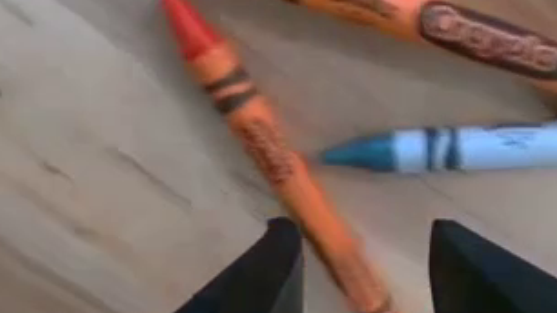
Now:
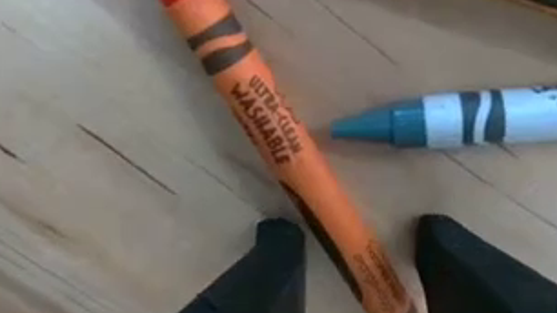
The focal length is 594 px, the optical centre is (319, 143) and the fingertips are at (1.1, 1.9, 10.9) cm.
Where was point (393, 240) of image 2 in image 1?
[372, 244]
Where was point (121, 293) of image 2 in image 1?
[140, 283]
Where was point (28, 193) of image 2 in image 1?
[68, 203]
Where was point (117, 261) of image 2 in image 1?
[140, 258]
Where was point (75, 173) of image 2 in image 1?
[109, 187]
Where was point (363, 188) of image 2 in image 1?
[346, 202]
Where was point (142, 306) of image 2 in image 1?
[161, 293]
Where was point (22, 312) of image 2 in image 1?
[59, 296]
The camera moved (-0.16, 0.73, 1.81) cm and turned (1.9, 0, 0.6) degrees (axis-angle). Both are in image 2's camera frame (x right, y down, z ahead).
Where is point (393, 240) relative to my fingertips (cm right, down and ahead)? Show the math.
In image 1: (372, 244)
Lens distortion: small
With the camera's turn undone = (372, 244) rotated by (-1.9, 0, -0.6) degrees = (373, 264)
Disparity in y = 264 − 240 = 24 px
Pixels from centre = 264 − 143 = 121 px
Depth = (focal length × move down − pixels from centre × move ahead) ÷ disparity = (594 × 0.73 − 121 × 1.81) ÷ 24 = (433.62 − 219.01) ÷ 24 = 214.61 ÷ 24 = 8.9 cm
Right of the camera = (x − centre x) × depth ÷ focal length = (393 − 319) × 8.9 ÷ 594 = 1.1 cm
Down from the camera = (y − centre y) × depth ÷ focal length = (240 − 143) × 8.9 ÷ 594 = 1.5 cm
Offset = (right, down, depth) − fingertips = (1.1, 1.5, 8.9) − (1.1, 1.9, 10.9) = (0.0, -0.4, -2.0) cm
Between the fingers? maybe
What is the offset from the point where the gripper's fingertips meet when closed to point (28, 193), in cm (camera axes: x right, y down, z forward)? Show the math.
In image 1: (68, 203)
Lens distortion: small
With the camera's turn undone = (68, 203) rotated by (-1.9, 0, -0.6) degrees = (68, 226)
Disparity in x = 68 − 28 = 40 px
Pixels from centre = 68 − 319 = -251 px
Depth = (focal length × move right − pixels from centre × move ahead) ÷ disparity = (594 × (-0.16) − (-251) × 1.81) ÷ 40 = (-95.04 − (-454.31)) ÷ 40 = 359.27 ÷ 40 = 9.0 cm
Right of the camera = (x − centre x) × depth ÷ focal length = (28 − 319) × 9.0 ÷ 594 = -4.4 cm
Down from the camera = (y − centre y) × depth ÷ focal length = (193 − 143) × 9.0 ÷ 594 = 0.8 cm
Offset = (right, down, depth) − fingertips = (-4.4, 0.8, 9.0) − (1.1, 1.9, 10.9) = (-5.5, -1.1, -1.9) cm
Between the fingers? no
